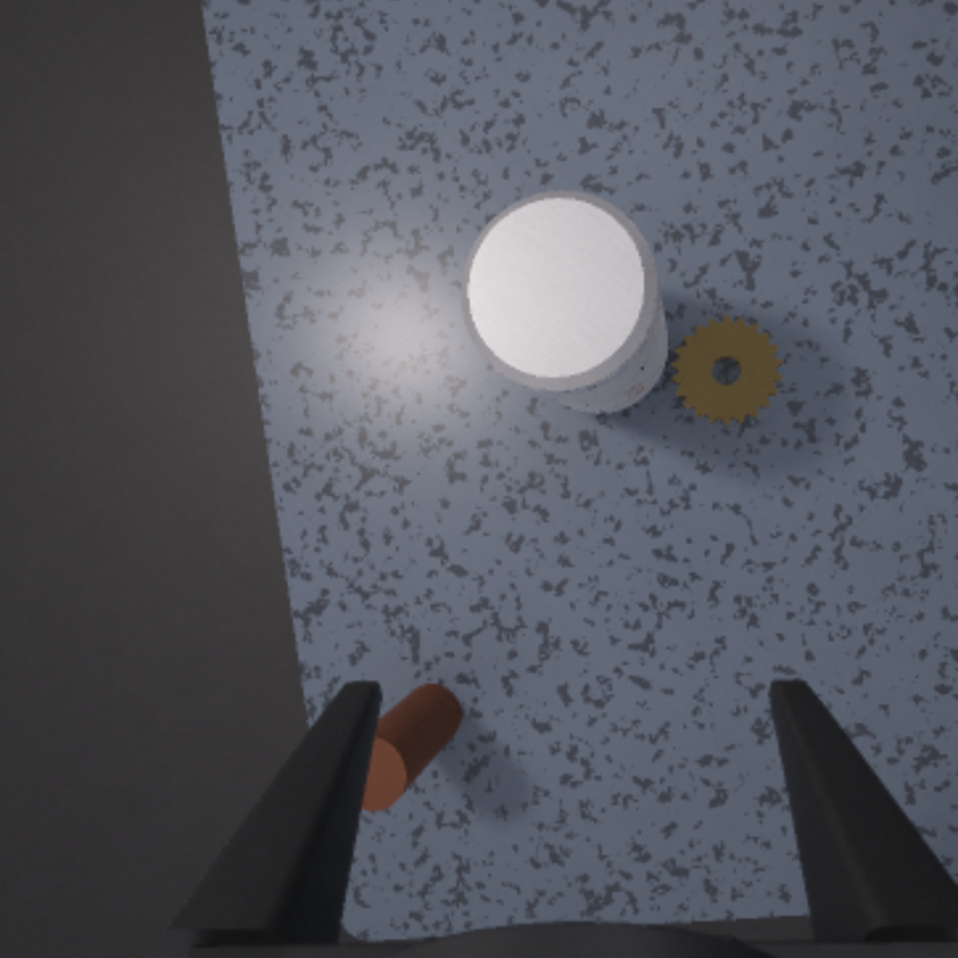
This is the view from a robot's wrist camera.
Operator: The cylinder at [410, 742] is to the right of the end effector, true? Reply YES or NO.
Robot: NO.
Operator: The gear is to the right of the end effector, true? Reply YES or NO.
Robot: YES.
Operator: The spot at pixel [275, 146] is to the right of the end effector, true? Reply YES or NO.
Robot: NO.
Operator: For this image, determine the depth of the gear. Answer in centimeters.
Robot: 33.7 cm.
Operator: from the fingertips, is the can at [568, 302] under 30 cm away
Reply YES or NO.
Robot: YES.
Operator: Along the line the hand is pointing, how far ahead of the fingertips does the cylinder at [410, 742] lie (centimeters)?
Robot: 9.1 cm.
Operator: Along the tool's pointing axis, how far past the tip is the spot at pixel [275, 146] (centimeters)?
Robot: 32.0 cm.
